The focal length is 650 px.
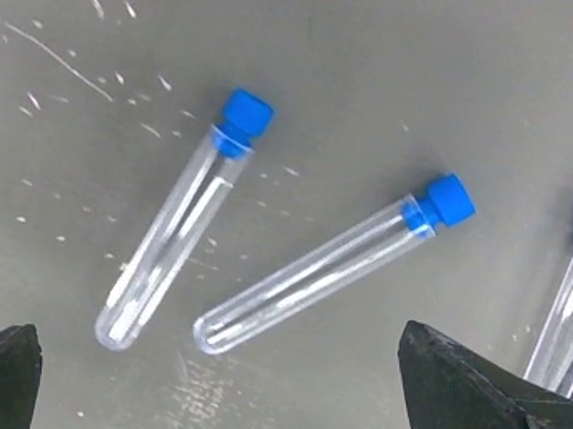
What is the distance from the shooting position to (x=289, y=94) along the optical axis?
18.6 centimetres

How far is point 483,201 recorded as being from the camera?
18.8 cm

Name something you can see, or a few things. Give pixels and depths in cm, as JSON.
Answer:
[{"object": "bench", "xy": [371, 42], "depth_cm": 18.3}]

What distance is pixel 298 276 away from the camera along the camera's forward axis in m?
0.196

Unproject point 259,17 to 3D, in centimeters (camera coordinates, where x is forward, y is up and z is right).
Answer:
(18.3, 5.4, -0.8)

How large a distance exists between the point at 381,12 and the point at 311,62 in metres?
0.022

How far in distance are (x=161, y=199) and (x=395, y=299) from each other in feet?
0.247

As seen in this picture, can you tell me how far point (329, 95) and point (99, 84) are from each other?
2.63 inches

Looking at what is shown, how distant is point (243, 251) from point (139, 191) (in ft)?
0.118

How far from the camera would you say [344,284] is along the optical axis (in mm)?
195

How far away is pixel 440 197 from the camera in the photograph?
0.181 metres

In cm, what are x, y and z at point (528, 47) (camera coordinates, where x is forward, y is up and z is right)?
(18.1, 4.3, 6.2)

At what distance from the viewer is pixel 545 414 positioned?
0.307 feet

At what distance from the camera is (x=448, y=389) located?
11.8 centimetres

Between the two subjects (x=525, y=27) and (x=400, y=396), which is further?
(x=400, y=396)

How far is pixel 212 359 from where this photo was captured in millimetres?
203
